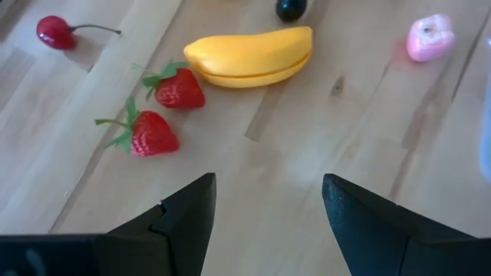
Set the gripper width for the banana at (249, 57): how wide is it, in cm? 3.5 centimeters
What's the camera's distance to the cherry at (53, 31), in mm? 180 millimeters
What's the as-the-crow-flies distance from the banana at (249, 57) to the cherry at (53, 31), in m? 0.147 meters
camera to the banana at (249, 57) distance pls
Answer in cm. 16.4 centimeters
